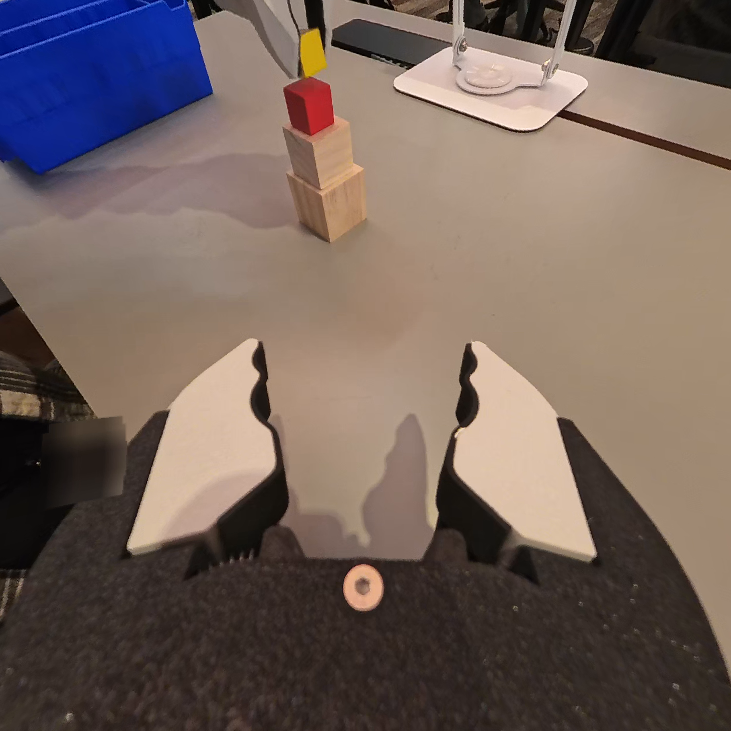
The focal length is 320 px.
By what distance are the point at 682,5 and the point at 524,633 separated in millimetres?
1310

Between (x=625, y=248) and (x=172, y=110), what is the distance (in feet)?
1.960

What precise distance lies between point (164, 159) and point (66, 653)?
51.6 cm

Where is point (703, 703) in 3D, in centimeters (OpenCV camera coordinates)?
(4.4, 4.4, 4.2)

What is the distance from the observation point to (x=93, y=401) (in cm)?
24.9

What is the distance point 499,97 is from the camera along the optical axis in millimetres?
422

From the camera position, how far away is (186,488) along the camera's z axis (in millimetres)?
67

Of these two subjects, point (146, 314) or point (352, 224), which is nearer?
point (146, 314)

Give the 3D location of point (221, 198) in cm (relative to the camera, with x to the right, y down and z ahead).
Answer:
(-16.1, -18.8, 36.3)

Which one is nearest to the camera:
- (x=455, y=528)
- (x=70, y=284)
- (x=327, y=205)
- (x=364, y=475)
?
(x=455, y=528)

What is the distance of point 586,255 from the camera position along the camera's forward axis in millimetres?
289

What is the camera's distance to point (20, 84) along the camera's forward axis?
345 mm

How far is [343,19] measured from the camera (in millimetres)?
602

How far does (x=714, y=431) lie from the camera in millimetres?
210

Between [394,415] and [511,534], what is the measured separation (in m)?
0.169

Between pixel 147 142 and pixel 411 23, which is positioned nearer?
pixel 147 142

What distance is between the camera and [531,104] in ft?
1.342

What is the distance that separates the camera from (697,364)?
233 mm

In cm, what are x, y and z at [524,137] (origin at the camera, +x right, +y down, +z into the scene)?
(18.9, -27.1, 38.4)

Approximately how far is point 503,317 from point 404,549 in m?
0.186

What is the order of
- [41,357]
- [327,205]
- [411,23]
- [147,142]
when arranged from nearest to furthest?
[327,205], [147,142], [411,23], [41,357]

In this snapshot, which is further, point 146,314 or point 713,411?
point 146,314

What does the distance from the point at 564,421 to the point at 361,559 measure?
0.217ft
